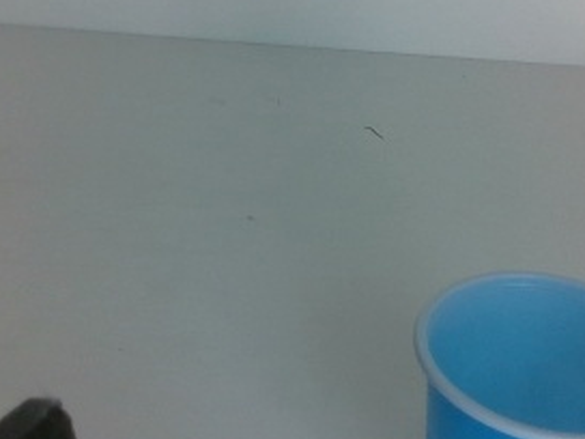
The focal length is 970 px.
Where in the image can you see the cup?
(545,427)

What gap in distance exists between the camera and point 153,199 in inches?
18.41

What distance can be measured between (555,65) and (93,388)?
41.1 centimetres

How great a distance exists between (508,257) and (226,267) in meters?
0.13

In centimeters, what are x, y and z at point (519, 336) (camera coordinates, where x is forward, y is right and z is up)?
(30.0, 7.0, -3.6)

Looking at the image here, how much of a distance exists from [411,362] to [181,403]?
9.1 centimetres

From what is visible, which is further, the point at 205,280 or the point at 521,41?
the point at 521,41

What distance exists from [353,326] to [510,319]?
0.346 feet

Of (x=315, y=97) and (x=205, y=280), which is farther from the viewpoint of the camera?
(x=315, y=97)

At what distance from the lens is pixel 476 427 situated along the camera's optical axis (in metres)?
0.25

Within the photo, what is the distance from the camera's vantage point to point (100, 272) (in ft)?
1.36

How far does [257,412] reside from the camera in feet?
1.15

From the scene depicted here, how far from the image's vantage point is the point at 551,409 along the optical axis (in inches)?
11.80

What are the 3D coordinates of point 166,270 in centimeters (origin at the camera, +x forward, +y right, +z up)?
(42.0, -5.4, -2.2)

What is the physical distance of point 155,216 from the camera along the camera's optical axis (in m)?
0.46

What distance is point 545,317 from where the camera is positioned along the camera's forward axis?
11.64 inches

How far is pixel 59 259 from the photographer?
1.383 feet

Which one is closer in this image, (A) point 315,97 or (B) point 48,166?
(B) point 48,166
